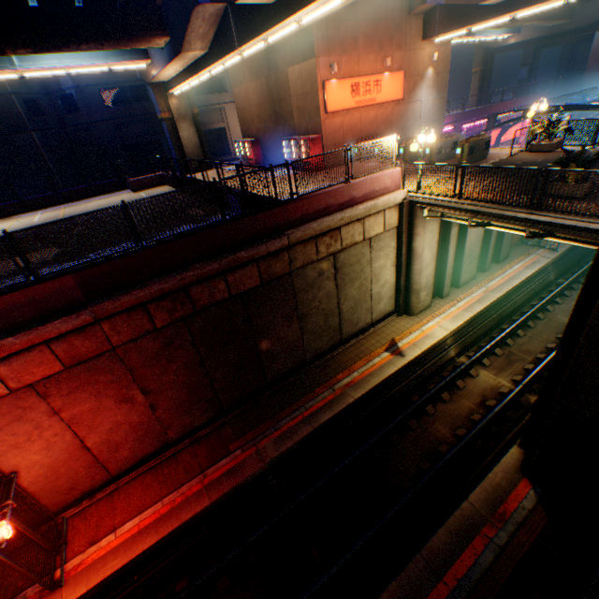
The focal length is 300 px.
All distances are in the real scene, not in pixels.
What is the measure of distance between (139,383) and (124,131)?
3470 centimetres

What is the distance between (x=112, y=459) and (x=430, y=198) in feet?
48.2

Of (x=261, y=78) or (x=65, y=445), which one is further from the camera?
(x=261, y=78)

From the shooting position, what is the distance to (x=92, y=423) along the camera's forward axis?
29.7ft

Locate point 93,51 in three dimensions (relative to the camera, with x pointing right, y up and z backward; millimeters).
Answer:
(-10697, 12880, -15523)

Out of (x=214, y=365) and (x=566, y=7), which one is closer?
(x=214, y=365)

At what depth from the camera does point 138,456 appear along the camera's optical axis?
34.0 ft

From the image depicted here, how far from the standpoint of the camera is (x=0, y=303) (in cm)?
693

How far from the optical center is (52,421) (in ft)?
27.5

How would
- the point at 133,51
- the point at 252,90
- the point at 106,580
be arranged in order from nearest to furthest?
the point at 106,580 → the point at 133,51 → the point at 252,90

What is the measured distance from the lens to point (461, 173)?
10422 millimetres

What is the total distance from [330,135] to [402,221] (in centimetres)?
952

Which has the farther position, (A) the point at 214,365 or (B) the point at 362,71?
(B) the point at 362,71

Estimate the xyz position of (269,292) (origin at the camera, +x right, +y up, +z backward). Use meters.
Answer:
(-1.10, 0.25, -10.81)

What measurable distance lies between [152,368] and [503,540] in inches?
420

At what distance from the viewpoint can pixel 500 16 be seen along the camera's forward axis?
16266mm

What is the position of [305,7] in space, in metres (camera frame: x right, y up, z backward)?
(0.19, 9.25, -9.48)

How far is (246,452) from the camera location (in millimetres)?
10492

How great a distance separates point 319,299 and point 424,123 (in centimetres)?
1925

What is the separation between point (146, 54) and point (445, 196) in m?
21.1

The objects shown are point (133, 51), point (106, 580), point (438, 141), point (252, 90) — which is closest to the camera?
point (106, 580)

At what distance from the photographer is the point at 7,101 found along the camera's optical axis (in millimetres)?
27172

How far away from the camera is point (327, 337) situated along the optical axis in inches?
533
